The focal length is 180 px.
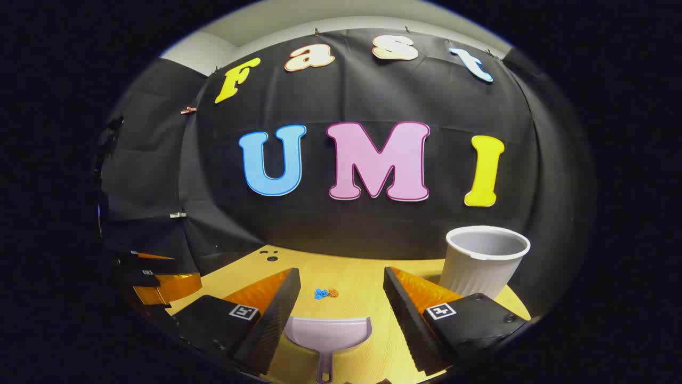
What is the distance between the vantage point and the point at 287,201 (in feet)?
2.206

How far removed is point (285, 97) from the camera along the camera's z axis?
0.550 meters

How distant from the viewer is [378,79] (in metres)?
0.466

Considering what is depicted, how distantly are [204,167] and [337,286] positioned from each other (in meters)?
0.979

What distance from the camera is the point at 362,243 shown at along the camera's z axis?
25.63 inches

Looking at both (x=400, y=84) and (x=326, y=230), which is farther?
(x=326, y=230)

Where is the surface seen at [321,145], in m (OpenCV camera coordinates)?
(-0.072, -0.204, 0.576)

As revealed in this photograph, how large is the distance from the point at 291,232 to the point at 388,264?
0.440m

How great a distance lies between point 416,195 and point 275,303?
1.824 ft

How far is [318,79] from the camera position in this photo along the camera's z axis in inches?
19.96

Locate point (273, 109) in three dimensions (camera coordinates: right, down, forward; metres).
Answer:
(-0.277, -0.401, 0.570)

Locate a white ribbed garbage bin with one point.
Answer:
[481,261]

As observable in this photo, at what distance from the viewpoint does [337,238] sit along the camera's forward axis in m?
0.671

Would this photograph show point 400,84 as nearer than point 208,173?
Yes

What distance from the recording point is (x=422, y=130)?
0.481 m

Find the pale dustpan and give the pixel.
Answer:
(327,333)

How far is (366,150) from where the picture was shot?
0.545 metres

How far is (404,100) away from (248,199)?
0.795 m
